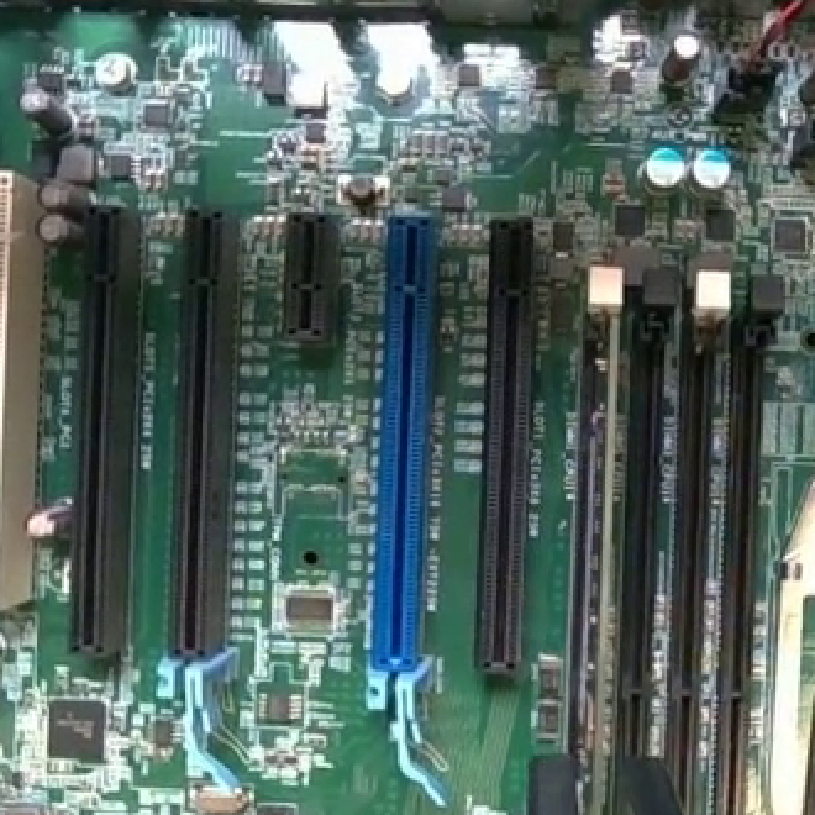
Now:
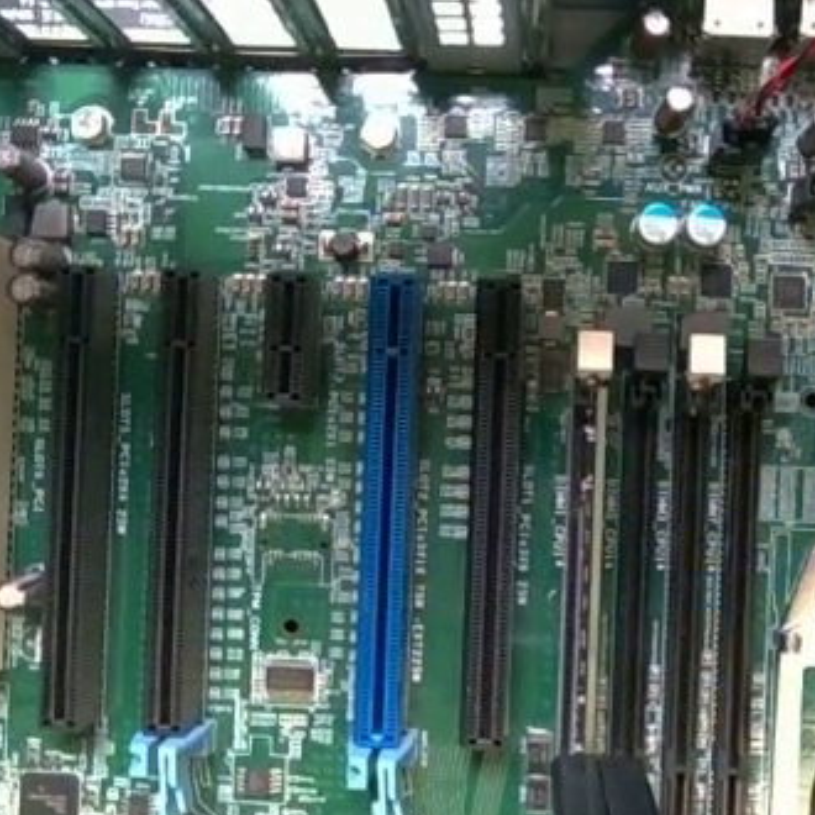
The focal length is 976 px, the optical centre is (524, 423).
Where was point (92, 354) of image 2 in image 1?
[118, 293]
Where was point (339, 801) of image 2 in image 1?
[357, 726]
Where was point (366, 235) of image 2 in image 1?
[382, 180]
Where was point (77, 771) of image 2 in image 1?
[104, 698]
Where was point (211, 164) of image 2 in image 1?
[231, 110]
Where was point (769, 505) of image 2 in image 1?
[770, 440]
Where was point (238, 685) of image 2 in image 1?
[259, 614]
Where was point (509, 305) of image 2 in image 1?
[522, 244]
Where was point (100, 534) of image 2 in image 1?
[126, 468]
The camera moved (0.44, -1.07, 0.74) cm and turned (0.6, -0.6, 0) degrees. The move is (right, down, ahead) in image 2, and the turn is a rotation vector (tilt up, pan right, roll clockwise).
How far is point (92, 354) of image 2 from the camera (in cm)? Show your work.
Same point in image 1: (118, 293)
Lens distortion: small
Corrected for the turn = (118, 293) rotated by (-0.6, 0.6, 0) degrees = (130, 304)
Parallax in y = 304 − 354 = -50 px
Pixels from centre = 304 − 423 = -119 px
Depth = (focal length × move down − pixels from centre × move ahead) / parallax = (976 × (-1.07) − (-119) × 0.74) / (-50) = (-1044.32 − (-88.06)) / (-50) = -956.26 / (-50) = 19.1 cm
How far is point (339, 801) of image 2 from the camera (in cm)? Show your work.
Same point in image 1: (357, 726)
Lens distortion: small
Corrected for the turn = (357, 726) rotated by (-0.6, 0.6, 0) degrees = (367, 737)
Parallax in y = 737 − 801 = -64 px
Pixels from centre = 737 − 423 = 314 px
Depth = (focal length × move down − pixels from centre × move ahead) / parallax = (976 × (-1.07) − 314 × 0.74) / (-64) = (-1044.32 − 232.36) / (-64) = -1276.68 / (-64) = 19.9 cm
